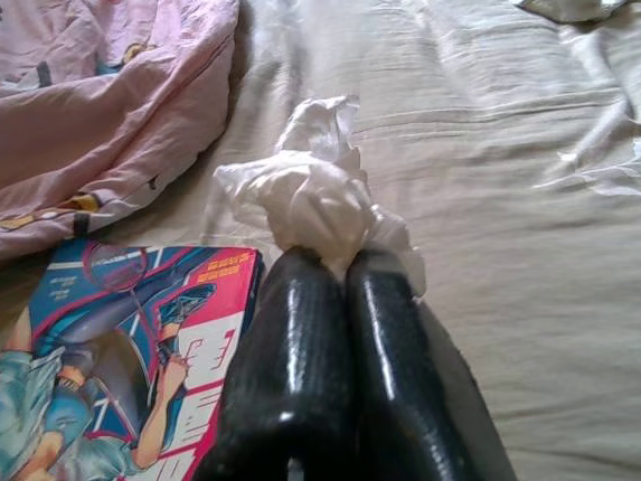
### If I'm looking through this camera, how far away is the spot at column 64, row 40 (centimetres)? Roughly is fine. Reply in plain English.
The spot at column 64, row 40 appears at a camera distance of 46 centimetres.

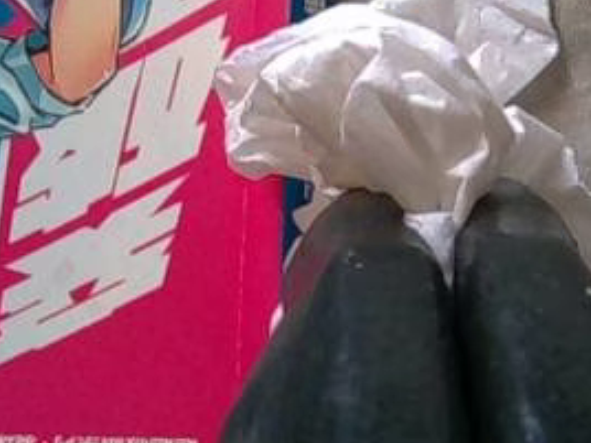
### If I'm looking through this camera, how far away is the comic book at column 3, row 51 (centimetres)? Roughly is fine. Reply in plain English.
The comic book at column 3, row 51 appears at a camera distance of 15 centimetres.

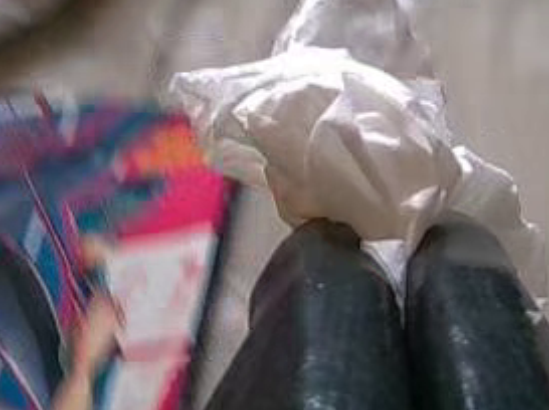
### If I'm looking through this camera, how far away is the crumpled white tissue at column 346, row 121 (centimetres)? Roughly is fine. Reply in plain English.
The crumpled white tissue at column 346, row 121 appears at a camera distance of 9 centimetres.

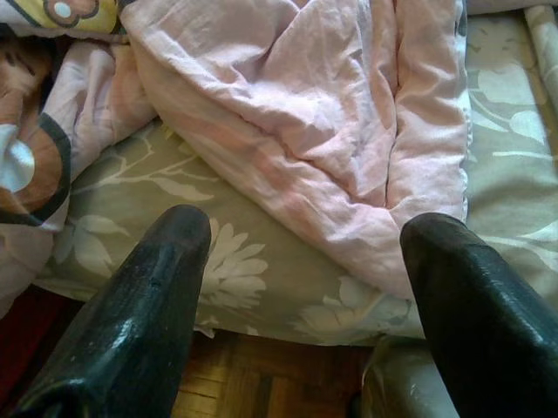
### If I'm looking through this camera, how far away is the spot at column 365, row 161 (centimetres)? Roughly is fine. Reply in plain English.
The spot at column 365, row 161 appears at a camera distance of 23 centimetres.

